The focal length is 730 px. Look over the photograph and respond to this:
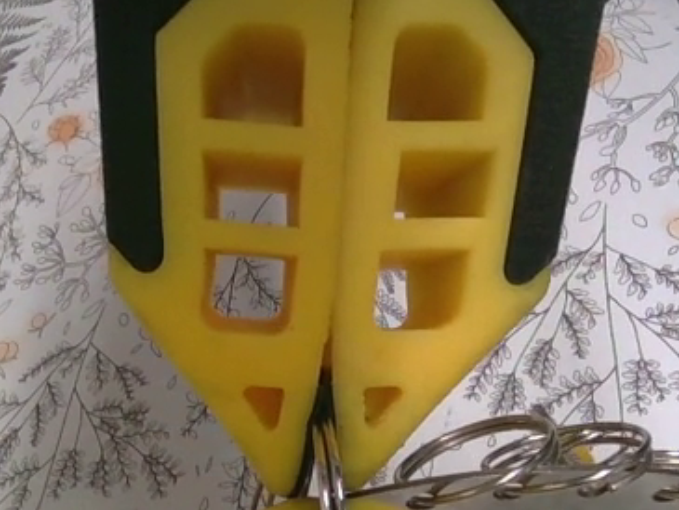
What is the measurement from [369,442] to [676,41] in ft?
0.91

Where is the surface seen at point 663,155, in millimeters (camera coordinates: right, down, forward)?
(122, -37, 276)

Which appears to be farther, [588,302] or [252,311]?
[252,311]

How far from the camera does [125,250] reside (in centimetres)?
8.2

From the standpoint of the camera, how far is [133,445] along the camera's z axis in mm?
261

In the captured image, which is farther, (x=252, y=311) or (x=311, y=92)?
(x=252, y=311)

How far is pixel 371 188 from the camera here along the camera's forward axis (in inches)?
3.23

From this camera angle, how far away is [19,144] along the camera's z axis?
0.38 metres

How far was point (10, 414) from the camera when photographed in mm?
281

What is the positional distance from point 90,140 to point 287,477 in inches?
12.20

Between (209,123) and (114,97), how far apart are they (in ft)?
0.04

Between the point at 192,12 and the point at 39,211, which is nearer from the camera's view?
the point at 192,12

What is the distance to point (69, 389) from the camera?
28.1 cm

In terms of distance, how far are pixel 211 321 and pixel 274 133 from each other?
2.4 cm

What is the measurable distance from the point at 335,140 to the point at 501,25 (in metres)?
0.02

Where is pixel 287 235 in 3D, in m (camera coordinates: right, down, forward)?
(-0.006, -0.002, 0.082)

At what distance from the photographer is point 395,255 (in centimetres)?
8.7

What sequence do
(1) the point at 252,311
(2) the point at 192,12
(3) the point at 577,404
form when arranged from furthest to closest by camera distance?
1. (1) the point at 252,311
2. (3) the point at 577,404
3. (2) the point at 192,12

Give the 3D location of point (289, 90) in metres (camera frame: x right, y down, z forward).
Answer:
(-0.006, -0.020, 0.088)

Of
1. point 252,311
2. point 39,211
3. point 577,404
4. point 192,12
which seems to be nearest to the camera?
point 192,12

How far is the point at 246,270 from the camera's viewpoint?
294 millimetres

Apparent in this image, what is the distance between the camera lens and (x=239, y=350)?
3.36 inches
